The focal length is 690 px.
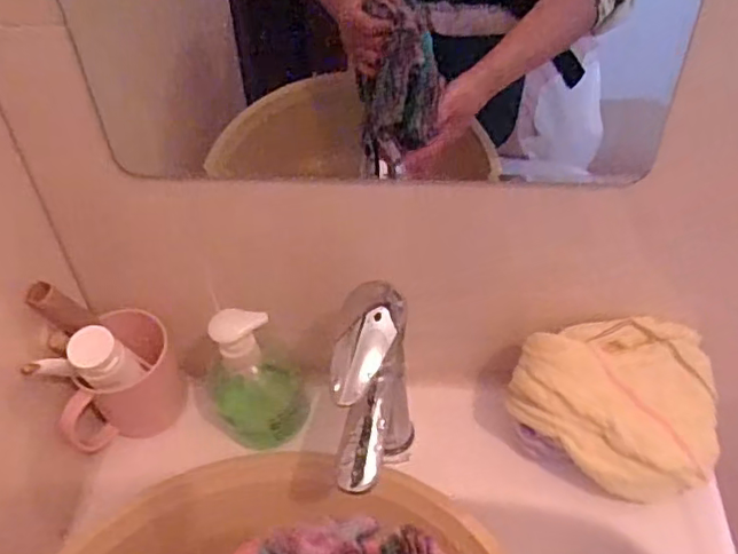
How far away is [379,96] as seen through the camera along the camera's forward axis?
2.467ft

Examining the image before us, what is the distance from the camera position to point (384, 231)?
64.6 cm

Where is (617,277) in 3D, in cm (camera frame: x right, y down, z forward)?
(26.0, 0.1, 72.3)

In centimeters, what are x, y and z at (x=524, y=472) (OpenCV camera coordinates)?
(14.8, 18.6, 65.6)

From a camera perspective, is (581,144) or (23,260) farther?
(581,144)

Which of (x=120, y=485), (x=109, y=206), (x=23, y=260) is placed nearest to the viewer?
(x=23, y=260)

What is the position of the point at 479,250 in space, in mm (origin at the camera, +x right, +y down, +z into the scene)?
(110, -27, 685)

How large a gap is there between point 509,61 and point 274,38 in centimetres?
44.1

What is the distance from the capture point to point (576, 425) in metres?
0.557

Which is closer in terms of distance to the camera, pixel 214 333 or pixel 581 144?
pixel 214 333

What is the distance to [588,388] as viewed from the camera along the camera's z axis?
0.565 meters

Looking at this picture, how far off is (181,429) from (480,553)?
0.325 m

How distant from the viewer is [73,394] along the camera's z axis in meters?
0.601

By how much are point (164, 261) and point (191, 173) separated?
1.123ft

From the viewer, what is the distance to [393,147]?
2.505 ft

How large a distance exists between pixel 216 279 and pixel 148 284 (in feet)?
0.205

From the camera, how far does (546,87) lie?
0.896 meters

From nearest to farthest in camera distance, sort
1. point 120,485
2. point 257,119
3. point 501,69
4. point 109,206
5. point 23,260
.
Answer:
1. point 23,260
2. point 109,206
3. point 120,485
4. point 501,69
5. point 257,119

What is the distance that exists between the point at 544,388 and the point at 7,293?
43.2 centimetres

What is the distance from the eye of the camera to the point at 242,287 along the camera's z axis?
0.642 meters

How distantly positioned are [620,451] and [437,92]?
423mm

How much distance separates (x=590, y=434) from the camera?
1.831 feet

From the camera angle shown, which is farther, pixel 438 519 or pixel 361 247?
pixel 361 247
